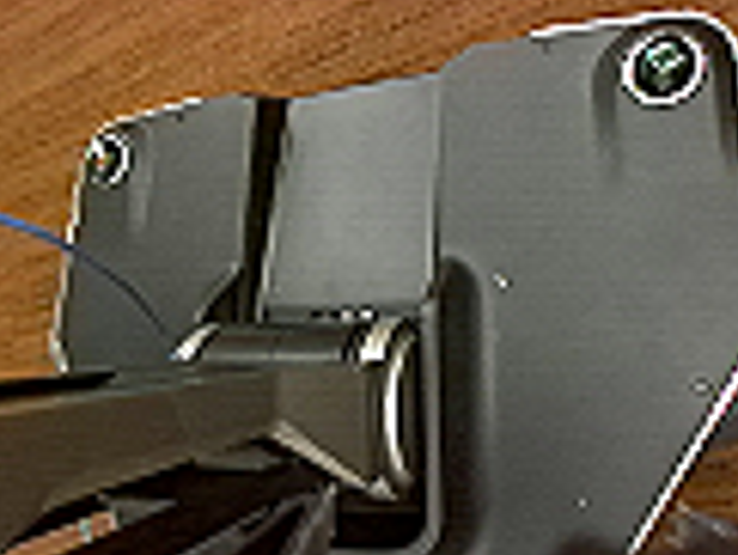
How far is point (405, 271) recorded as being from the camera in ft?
1.584

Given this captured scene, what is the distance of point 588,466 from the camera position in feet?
1.222

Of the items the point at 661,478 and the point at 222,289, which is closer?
the point at 661,478

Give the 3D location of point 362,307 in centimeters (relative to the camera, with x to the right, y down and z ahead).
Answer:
(-0.4, 2.7, 49.3)

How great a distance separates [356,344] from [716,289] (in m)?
0.251

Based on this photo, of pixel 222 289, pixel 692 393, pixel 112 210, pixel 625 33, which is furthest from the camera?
pixel 112 210

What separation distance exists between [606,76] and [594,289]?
0.168 meters

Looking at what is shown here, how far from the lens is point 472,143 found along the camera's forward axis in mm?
449

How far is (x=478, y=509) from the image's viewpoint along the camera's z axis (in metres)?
0.391

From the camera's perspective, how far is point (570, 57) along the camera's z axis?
429 mm

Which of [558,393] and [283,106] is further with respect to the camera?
[283,106]

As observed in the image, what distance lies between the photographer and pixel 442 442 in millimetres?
394

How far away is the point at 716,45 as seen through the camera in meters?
0.382

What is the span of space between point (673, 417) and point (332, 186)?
0.357 m

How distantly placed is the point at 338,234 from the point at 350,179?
56 mm

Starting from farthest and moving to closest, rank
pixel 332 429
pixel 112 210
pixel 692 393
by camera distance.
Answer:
pixel 112 210, pixel 692 393, pixel 332 429

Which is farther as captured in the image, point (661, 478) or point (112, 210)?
point (112, 210)

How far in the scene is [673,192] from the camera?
0.380 meters

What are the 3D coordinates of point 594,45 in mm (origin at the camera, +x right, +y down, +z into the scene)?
(179, -185, 422)

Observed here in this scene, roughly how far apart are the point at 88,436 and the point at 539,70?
1.321ft

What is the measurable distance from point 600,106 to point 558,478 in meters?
0.281

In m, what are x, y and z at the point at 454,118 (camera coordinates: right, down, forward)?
(0.073, -0.134, 0.460)

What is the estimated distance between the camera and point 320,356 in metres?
0.364
